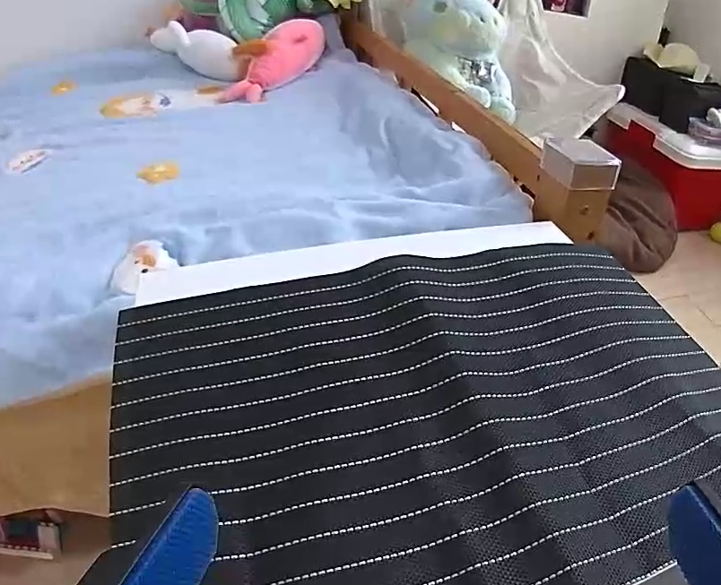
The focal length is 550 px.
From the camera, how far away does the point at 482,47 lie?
3.712 ft

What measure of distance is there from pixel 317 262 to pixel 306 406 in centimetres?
15.6

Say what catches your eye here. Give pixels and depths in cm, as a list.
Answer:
- mat-covered table [421, 413]: 32.2 cm

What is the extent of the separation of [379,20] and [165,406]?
1.20 m

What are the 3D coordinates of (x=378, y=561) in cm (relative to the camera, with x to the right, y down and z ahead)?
(0.6, 13.0, 24.5)

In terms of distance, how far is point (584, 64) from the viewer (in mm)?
1501

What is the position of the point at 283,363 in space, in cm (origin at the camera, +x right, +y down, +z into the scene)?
(-5.0, 4.5, 35.7)

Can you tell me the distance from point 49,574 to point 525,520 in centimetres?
75.5

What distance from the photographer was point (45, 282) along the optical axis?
0.53 meters

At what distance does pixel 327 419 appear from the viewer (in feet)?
1.04

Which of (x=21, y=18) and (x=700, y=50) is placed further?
(x=700, y=50)

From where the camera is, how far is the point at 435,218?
1.836 ft

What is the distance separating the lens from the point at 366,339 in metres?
0.38

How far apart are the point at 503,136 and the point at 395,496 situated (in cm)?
52.4

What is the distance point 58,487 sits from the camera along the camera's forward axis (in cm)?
55.5

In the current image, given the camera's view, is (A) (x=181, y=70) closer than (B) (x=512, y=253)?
No

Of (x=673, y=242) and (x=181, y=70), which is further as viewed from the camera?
(x=673, y=242)

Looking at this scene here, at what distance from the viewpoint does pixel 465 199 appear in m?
0.60
